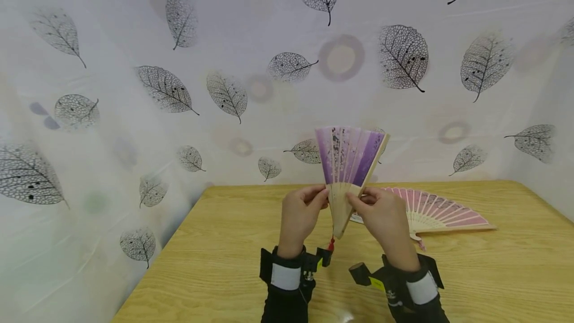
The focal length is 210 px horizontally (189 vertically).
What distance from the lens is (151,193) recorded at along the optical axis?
0.599 m

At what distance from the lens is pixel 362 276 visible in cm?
30.9

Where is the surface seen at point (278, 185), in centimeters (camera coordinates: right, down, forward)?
(-3.1, 9.5, 74.4)

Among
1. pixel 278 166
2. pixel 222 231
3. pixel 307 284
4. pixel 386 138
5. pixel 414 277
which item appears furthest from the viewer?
pixel 278 166

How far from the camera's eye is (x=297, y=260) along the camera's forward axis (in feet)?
0.968

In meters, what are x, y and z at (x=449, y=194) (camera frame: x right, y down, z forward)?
(0.463, 0.104, 0.607)

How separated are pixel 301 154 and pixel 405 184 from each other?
0.343 meters

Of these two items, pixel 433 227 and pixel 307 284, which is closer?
pixel 307 284

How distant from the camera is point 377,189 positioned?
1.084 ft

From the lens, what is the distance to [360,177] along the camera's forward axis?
35.8cm

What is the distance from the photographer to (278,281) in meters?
0.290

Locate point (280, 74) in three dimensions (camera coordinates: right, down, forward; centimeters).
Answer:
(-1.8, -23.1, 50.6)

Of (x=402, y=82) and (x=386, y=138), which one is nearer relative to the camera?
(x=386, y=138)

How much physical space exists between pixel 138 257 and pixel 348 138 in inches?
22.27

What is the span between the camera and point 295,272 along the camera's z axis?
287 mm

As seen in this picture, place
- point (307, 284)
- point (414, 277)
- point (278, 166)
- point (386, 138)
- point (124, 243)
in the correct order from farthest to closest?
point (278, 166) → point (124, 243) → point (386, 138) → point (307, 284) → point (414, 277)

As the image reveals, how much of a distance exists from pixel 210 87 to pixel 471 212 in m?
0.752

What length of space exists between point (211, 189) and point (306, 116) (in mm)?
457

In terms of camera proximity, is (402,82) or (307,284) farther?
(402,82)

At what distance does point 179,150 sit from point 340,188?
0.527m

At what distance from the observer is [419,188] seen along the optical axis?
2.106 feet

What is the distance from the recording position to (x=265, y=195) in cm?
70.7

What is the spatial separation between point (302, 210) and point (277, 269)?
0.095 meters
